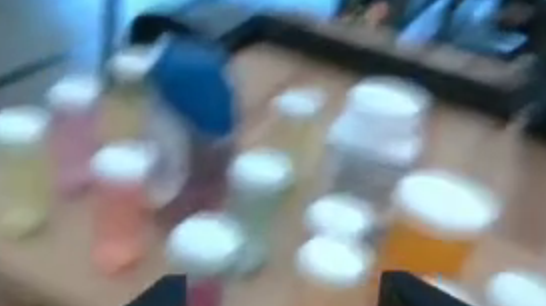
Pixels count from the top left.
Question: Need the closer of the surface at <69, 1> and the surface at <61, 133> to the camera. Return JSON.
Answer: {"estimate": "surface at <61, 133>"}

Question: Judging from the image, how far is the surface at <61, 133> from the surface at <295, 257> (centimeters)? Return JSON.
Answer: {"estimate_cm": 14.7}

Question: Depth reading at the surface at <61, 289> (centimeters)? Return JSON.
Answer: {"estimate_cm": 29.5}

